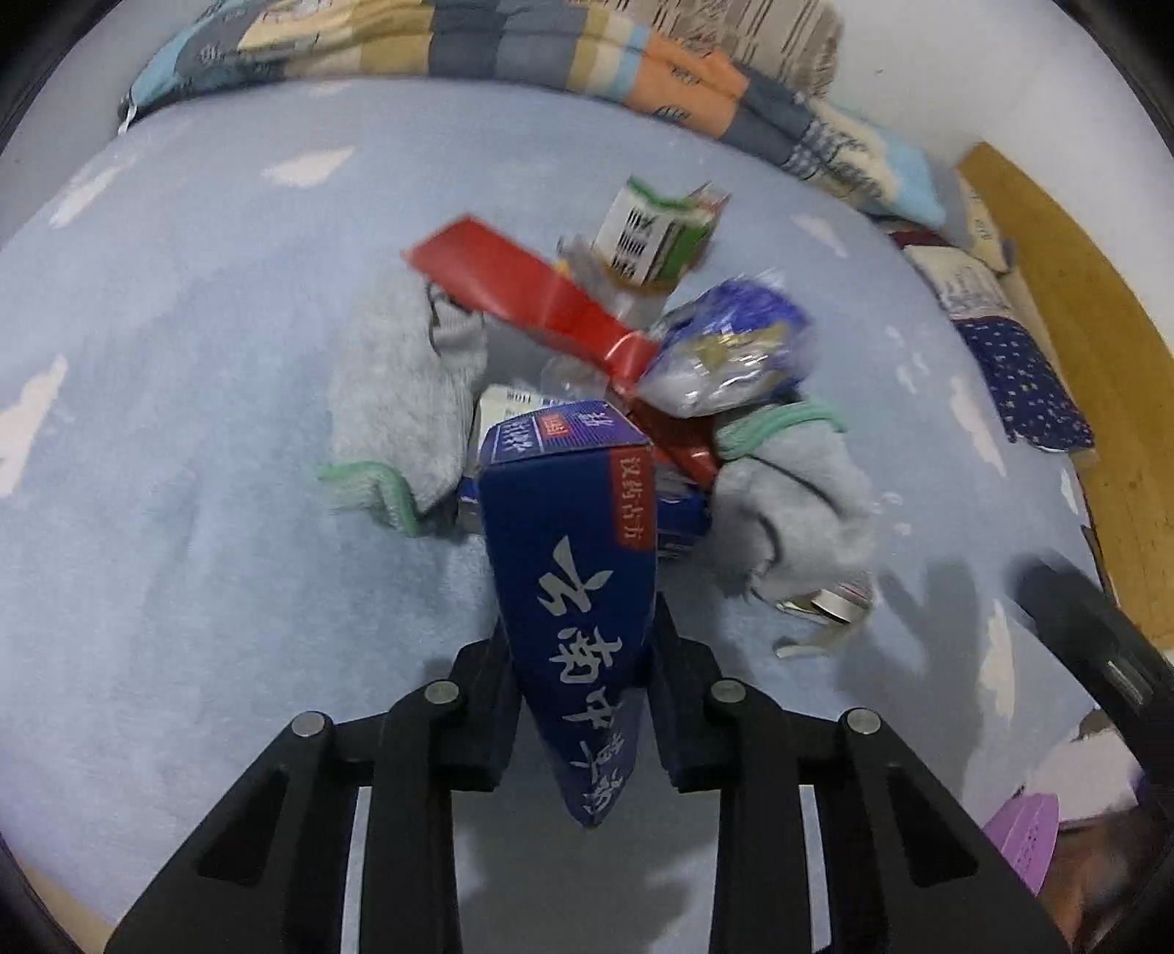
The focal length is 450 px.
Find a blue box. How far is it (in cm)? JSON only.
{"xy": [564, 485], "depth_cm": 7.2}
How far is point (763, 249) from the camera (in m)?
0.348
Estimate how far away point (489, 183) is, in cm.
26.3
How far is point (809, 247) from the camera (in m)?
0.405
